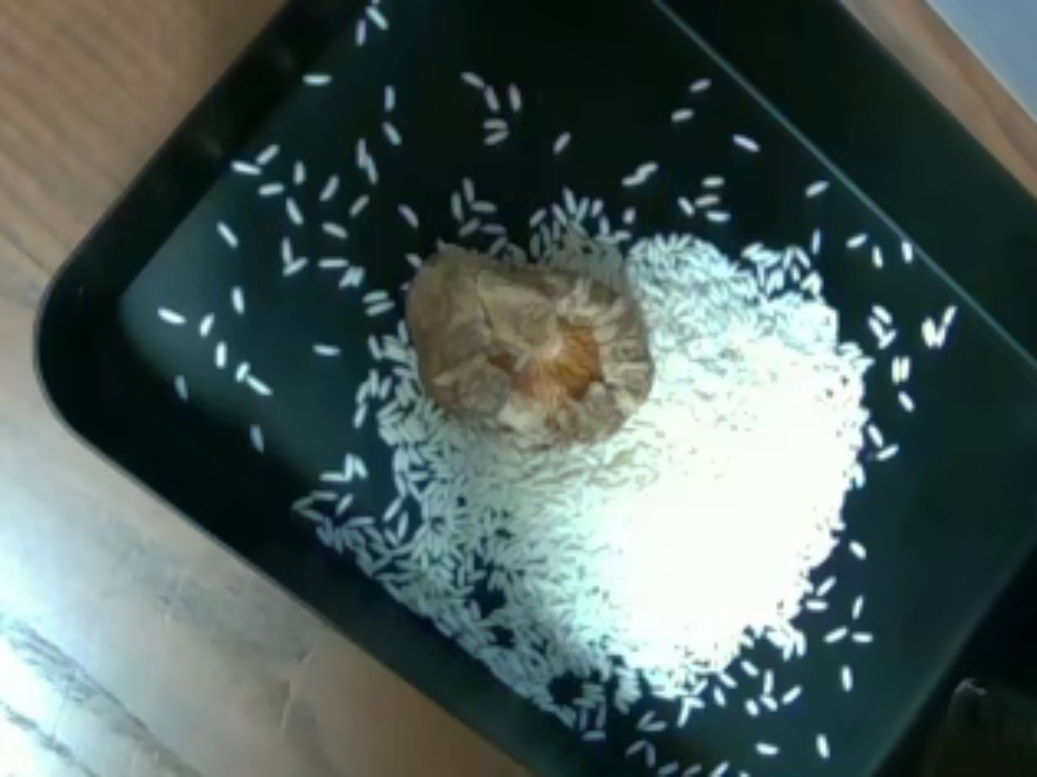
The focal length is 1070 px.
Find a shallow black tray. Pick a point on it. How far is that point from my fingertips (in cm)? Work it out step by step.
Where the fingertips would meet: at (418, 742), depth ~ 9.5 cm
Shallow black tray: at (637, 1), depth ~ 28.1 cm
Forward = object depth - fingertip depth = 28.1 - 9.5 = 18.6 cm
Right of the fingertips ~ 5.6 cm
Down from the fingertips ~ -12.9 cm
Straight-line distance = sqrt(forward**2 + right**2 + down**2) = sqrt(18.6**2 + 5.6**2 + (-12.9)**2) = 23.3 cm
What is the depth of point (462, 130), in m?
0.272
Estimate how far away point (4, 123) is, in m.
0.252
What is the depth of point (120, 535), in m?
0.260
